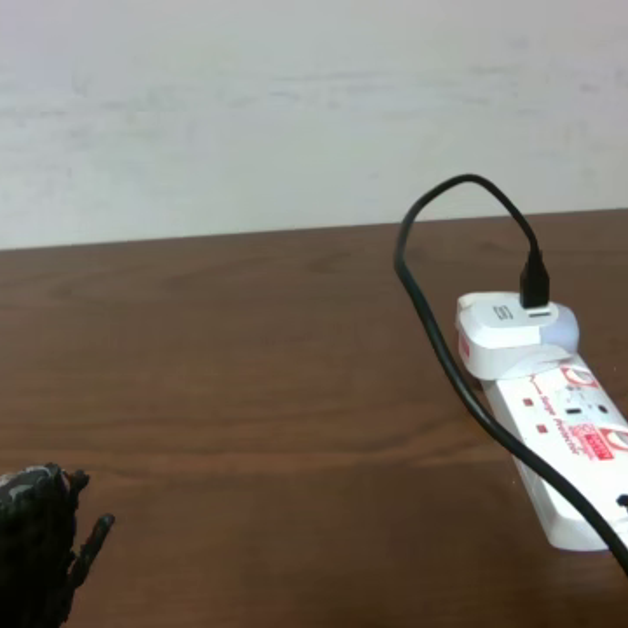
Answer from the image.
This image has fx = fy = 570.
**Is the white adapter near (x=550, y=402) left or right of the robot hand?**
right

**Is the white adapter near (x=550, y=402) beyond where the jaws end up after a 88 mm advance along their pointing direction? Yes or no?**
yes

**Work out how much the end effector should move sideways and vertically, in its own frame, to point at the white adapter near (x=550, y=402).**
right: 113 mm / down: 105 mm

